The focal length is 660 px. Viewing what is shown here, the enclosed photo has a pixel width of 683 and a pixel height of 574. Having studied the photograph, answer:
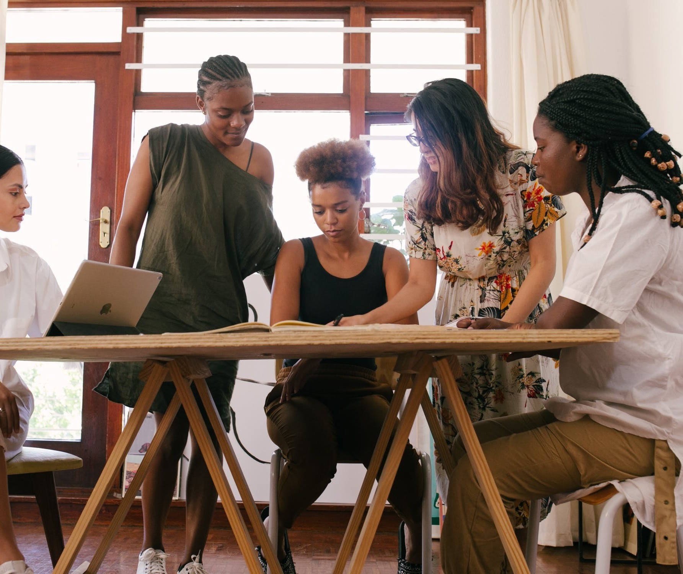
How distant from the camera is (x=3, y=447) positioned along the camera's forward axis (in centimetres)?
158

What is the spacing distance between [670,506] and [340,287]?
97cm

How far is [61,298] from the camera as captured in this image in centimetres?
210

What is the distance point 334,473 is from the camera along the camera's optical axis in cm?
159

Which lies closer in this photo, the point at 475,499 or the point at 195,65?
the point at 475,499

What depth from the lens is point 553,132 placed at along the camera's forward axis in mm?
1210

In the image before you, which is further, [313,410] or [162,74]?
[162,74]

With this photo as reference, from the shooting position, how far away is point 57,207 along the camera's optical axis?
322cm

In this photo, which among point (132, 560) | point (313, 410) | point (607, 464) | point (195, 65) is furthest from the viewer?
point (195, 65)

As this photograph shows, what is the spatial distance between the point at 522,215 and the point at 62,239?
2.43m

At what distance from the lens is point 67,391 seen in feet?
10.3

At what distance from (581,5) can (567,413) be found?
2549 millimetres

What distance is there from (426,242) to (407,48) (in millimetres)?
1936

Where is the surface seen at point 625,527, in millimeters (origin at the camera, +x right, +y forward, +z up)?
(1075, 2484, -909)

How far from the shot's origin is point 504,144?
1.59 metres

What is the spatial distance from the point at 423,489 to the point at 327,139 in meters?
1.03

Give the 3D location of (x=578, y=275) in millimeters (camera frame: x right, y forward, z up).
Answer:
(379, 1050, 19)

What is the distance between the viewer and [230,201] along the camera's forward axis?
5.75 feet

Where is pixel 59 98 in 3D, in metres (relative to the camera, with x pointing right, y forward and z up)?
(-1.41, 3.29, 0.94)

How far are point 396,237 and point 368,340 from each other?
7.36ft

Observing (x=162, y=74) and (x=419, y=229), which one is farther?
(x=162, y=74)

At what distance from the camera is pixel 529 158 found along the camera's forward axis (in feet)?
5.15

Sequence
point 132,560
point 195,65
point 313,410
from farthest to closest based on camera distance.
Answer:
point 195,65 → point 132,560 → point 313,410
